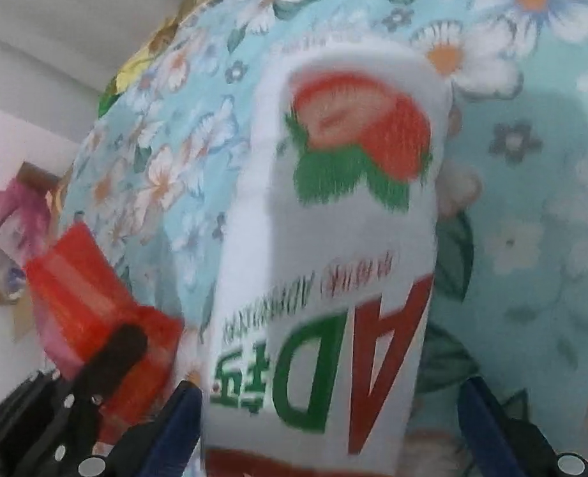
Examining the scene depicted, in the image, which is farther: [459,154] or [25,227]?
[25,227]

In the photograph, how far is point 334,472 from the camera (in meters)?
0.079

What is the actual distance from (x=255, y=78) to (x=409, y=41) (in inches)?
3.75

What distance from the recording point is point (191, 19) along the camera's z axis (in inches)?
12.43

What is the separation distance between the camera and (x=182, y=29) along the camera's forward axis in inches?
12.62

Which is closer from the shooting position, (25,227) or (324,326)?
(324,326)

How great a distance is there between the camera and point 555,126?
0.109 meters

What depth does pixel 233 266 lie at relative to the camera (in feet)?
0.309

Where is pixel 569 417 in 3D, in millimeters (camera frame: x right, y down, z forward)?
(77, 48, 82)

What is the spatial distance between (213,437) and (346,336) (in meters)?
0.043

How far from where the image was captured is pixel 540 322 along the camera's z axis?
0.316 feet

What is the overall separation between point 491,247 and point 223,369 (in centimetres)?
8.7

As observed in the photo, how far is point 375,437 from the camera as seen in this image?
82 millimetres

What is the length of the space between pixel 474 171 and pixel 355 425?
0.300 ft

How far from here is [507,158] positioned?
117mm

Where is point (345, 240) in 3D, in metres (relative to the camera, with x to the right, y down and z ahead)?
(0.012, 0.000, 0.088)

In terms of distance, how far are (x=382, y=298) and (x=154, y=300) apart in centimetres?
16.6

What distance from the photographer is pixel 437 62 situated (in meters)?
0.146

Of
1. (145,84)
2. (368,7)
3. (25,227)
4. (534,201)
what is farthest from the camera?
(25,227)

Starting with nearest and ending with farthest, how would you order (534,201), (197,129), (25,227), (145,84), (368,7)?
(534,201) → (368,7) → (197,129) → (145,84) → (25,227)

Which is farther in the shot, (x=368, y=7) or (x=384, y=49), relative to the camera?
(x=368, y=7)

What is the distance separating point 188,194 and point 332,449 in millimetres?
177

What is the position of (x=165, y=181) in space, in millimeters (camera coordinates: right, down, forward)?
(-84, -39, 247)
